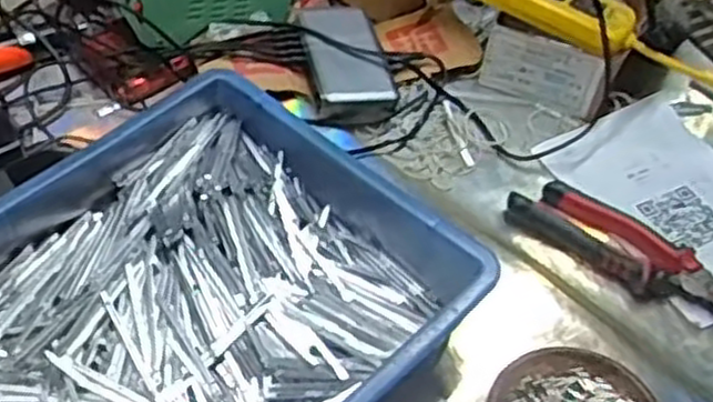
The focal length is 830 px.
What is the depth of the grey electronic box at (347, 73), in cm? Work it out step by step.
Edges: (333, 6), (363, 124)
True size ≈ 11.6 cm
Apparent size = sqrt((363 - 333)^2 + (124 - 6)^2) = 122 px
Depth = focal length * true size / apparent size = 830 * 11.6 / 122 = 78.9 cm
